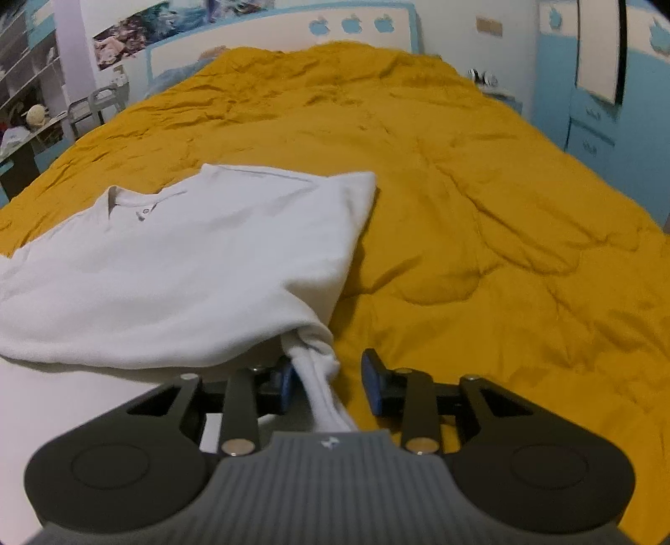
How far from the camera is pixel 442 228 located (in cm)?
23.3

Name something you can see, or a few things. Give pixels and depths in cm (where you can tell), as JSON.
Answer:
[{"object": "quilt", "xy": [482, 210], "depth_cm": 25.3}, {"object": "desk", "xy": [30, 141]}]

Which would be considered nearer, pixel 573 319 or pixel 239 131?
pixel 573 319

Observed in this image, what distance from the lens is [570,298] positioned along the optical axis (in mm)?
164

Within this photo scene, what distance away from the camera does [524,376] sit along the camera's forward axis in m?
0.13

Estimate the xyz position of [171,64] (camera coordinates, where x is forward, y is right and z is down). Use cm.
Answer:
(129.5, -90.8, -122.9)

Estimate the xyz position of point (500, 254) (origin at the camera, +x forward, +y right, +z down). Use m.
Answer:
(0.209, 0.126, -0.019)

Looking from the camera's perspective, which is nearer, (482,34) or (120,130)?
(120,130)

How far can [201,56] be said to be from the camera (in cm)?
127.7

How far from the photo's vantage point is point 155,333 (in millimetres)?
139

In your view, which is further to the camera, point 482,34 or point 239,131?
point 482,34

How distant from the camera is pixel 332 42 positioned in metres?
1.06

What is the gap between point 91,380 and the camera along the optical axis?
0.13 meters

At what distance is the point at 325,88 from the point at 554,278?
0.86 meters

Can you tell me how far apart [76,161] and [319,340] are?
103.5 centimetres

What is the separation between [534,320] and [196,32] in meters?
1.92

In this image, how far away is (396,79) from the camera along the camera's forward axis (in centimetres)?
84.8

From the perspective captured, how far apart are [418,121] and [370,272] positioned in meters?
0.41
